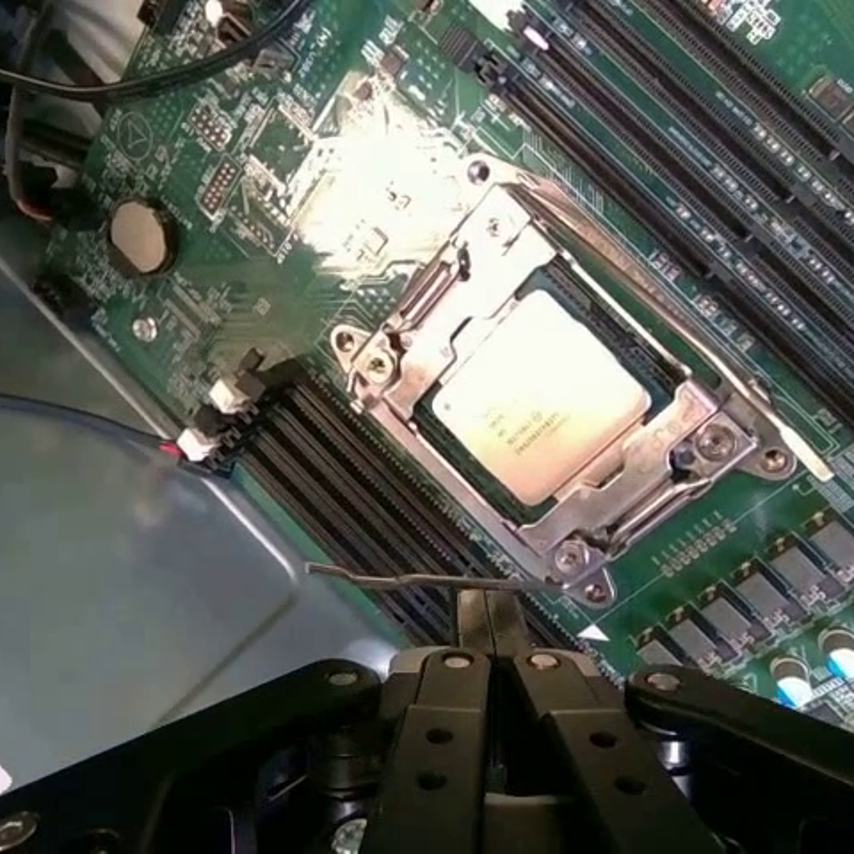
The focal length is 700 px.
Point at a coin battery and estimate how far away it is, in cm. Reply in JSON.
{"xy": [137, 235], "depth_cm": 19.9}
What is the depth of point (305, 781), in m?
0.100
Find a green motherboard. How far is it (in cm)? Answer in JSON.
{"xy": [242, 232], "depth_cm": 19.2}
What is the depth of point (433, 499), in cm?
19.6
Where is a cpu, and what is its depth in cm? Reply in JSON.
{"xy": [539, 395], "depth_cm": 16.6}
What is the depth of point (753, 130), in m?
0.138
